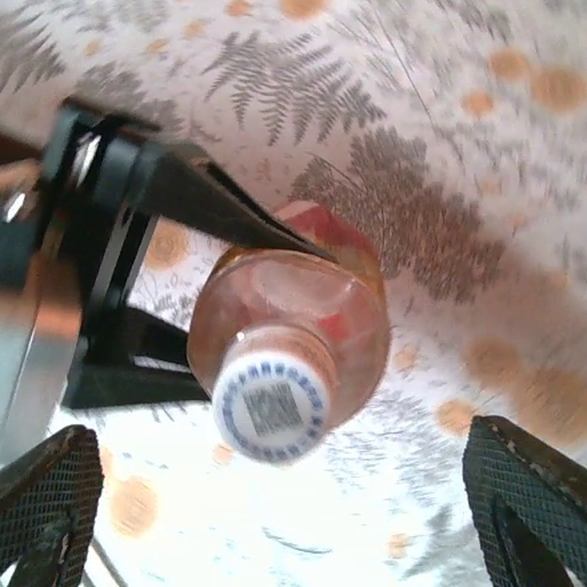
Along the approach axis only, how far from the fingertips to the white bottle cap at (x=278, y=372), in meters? 0.024 m
